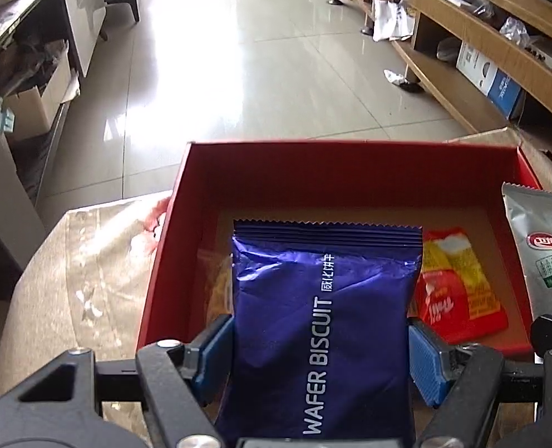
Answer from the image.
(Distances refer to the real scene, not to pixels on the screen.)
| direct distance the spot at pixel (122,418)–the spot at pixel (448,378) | 230 millimetres |
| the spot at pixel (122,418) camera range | 243 millimetres |
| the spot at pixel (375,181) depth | 334 millimetres |
